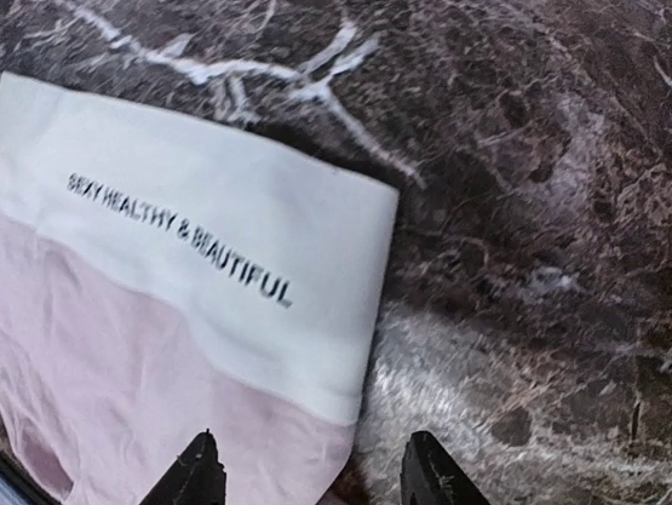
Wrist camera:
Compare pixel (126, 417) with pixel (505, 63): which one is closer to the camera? pixel (505, 63)
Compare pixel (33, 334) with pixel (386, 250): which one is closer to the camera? pixel (386, 250)
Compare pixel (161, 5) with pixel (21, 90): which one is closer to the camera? pixel (161, 5)
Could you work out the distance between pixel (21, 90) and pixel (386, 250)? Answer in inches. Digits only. 8.1
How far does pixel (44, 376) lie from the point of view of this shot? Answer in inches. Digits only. 7.9
